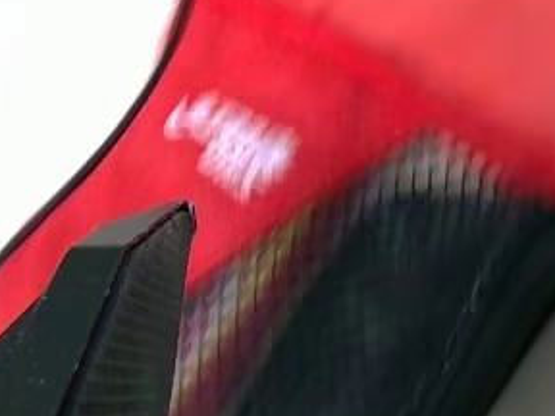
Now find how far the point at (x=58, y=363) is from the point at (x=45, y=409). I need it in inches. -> 0.2
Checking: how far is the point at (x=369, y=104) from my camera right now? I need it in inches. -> 6.2
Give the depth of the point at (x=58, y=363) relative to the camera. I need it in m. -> 0.067
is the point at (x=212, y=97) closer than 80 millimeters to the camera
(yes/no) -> no
